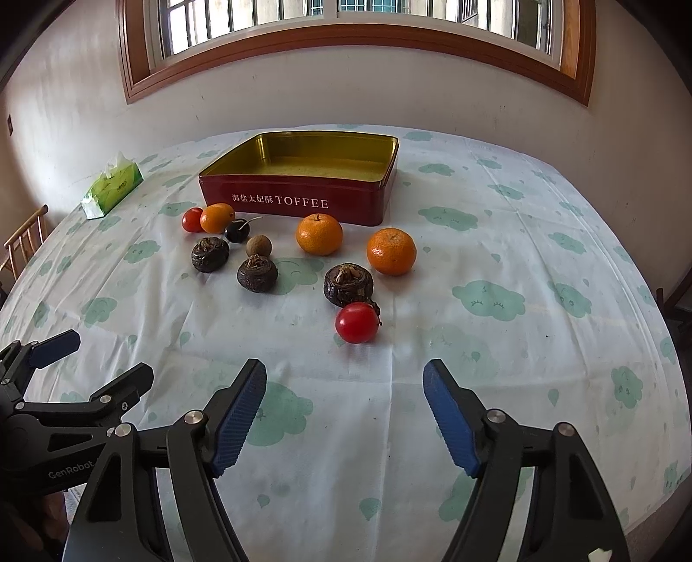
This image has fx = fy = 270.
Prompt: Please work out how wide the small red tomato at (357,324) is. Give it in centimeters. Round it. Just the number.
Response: 3

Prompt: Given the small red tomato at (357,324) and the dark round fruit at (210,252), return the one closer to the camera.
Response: small red tomato

